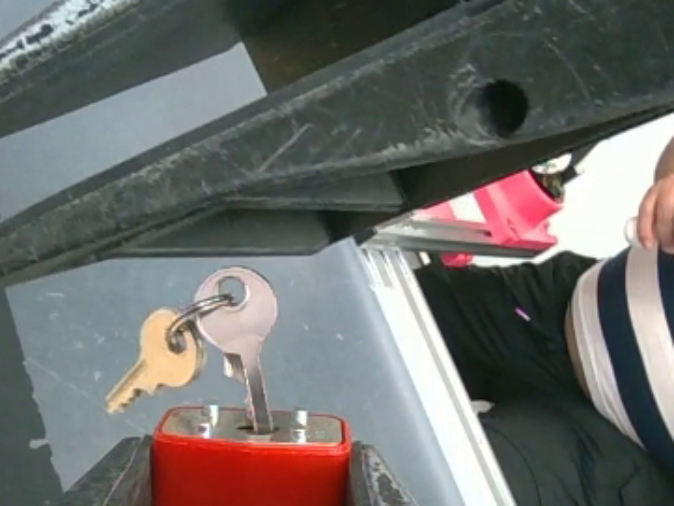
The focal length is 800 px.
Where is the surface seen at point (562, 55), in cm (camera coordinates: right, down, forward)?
(2.9, -2.6, 11.0)

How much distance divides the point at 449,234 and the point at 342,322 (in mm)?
255

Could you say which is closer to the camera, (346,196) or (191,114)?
(346,196)

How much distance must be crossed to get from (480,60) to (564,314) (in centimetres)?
108.2

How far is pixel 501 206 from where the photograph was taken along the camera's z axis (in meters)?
1.011

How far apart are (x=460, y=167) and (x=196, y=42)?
54mm

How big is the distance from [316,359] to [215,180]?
544mm

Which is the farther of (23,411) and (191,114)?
(191,114)

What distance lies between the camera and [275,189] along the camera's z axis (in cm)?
13.3

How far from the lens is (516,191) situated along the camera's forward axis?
1.008 m

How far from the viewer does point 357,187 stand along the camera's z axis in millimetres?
152

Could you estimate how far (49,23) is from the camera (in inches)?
4.24

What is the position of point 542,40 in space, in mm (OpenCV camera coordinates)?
(27, -28, 109)

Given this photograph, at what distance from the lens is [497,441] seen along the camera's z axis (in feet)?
2.964

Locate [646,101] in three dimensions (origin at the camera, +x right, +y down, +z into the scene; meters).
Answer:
(0.041, -0.020, 0.111)

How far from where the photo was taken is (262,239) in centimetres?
16.0

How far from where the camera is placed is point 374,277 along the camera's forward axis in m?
0.798

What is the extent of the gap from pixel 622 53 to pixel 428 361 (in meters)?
0.708

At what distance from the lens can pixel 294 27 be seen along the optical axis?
0.143 meters

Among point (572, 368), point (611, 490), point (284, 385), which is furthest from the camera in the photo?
point (572, 368)

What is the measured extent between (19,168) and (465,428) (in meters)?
0.488

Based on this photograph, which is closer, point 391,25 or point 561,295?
point 391,25

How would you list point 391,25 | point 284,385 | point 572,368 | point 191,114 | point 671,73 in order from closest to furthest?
point 671,73
point 391,25
point 284,385
point 191,114
point 572,368
